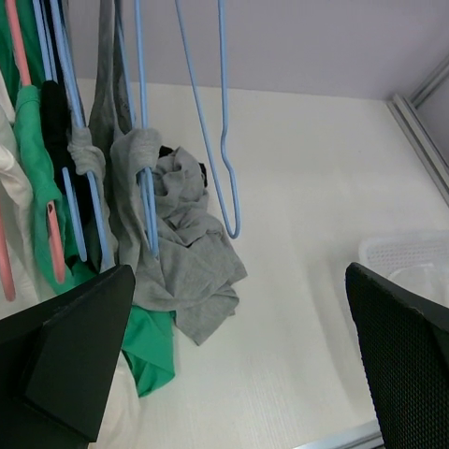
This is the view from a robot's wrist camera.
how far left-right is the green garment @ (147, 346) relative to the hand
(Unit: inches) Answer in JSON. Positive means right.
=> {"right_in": -4.4}
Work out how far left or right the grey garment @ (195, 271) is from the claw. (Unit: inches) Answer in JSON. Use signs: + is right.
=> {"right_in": -2.3}
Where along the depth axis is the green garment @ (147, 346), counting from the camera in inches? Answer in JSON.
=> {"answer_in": 18.1}
